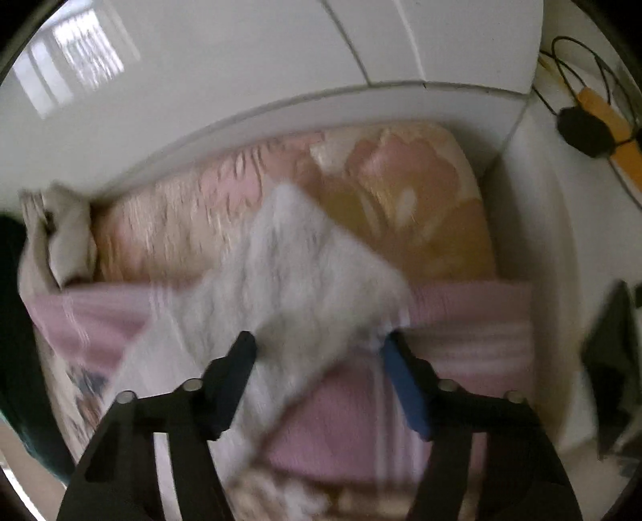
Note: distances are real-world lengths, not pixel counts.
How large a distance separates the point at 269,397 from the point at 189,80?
9.07 inches

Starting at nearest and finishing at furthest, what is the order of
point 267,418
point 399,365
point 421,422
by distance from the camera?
point 421,422
point 399,365
point 267,418

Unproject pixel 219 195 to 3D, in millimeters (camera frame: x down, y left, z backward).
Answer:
(-67, 90, -199)

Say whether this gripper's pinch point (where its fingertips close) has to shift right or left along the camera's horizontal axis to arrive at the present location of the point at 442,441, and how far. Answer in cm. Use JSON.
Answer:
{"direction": "right", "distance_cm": 3.2}

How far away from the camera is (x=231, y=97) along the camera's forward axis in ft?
0.509

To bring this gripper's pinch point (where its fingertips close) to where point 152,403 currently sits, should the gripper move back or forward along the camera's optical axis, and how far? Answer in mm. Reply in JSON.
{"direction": "back", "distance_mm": 70}

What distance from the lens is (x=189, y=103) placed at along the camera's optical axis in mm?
155

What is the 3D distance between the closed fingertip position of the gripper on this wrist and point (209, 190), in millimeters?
169

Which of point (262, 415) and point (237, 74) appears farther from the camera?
point (237, 74)

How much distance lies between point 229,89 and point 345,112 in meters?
0.098

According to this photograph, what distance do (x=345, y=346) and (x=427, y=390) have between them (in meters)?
0.049

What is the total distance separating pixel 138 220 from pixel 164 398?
0.822ft

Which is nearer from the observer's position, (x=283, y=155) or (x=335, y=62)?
(x=335, y=62)

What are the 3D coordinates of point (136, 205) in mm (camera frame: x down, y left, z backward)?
(-80, 225, -232)

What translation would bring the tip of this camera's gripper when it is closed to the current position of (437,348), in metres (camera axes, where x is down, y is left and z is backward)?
(-0.001, -0.053, 0.028)

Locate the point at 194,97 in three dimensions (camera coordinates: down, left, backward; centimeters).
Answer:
(-14.6, 10.6, -14.9)

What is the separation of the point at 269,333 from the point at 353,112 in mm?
179

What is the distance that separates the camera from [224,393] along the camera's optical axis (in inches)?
2.87

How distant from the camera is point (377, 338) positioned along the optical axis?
110mm

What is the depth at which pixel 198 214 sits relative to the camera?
0.666 feet

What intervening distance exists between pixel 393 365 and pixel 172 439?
0.083m

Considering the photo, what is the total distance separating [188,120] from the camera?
172 mm

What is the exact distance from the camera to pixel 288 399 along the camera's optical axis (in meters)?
0.108

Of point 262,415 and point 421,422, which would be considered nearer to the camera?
point 421,422

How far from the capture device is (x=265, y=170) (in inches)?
7.42

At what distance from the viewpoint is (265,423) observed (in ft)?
0.354

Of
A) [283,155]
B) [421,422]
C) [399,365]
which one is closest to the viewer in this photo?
[421,422]
